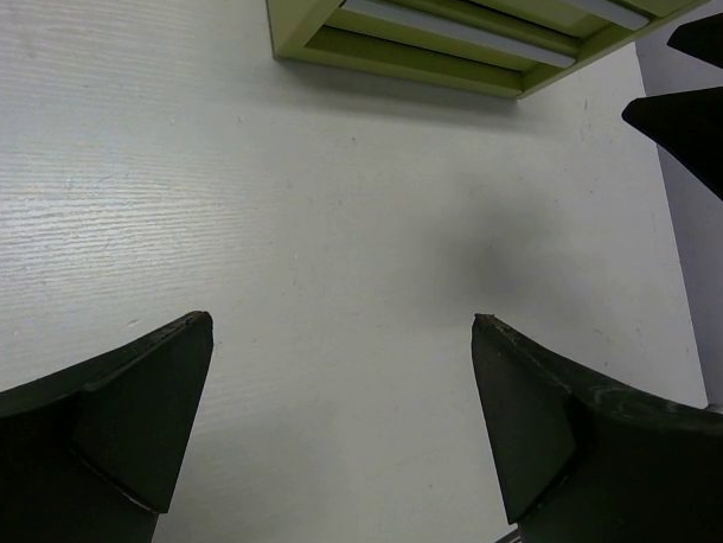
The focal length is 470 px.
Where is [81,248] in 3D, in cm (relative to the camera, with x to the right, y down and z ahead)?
(-15.3, -1.3, 25.0)

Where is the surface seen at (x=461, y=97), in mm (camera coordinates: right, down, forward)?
(94, -163, 437)

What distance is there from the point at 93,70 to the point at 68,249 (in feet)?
0.348

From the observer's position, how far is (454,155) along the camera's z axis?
421 mm

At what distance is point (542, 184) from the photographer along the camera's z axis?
489mm

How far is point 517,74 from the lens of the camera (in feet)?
1.503

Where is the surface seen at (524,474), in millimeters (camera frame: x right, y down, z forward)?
(36, 45, 102)

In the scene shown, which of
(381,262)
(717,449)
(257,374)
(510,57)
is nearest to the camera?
(717,449)

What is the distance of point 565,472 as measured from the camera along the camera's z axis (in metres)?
0.082

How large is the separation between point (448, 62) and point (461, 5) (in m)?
0.081

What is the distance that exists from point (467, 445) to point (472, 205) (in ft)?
0.681

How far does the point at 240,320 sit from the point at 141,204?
91mm

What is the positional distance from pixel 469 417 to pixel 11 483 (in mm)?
366

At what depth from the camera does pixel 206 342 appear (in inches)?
5.78

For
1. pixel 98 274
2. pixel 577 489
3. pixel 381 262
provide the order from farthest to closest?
1. pixel 381 262
2. pixel 98 274
3. pixel 577 489

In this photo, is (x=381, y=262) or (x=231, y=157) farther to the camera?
(x=381, y=262)

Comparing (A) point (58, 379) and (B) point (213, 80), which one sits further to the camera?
(B) point (213, 80)

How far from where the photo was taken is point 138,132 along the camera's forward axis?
0.274m

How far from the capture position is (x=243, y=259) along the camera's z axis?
29.9cm

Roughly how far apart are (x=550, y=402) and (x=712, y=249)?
0.713m

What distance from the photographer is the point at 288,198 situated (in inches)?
12.71

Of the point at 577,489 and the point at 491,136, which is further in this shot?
the point at 491,136

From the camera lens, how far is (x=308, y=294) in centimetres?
32.2
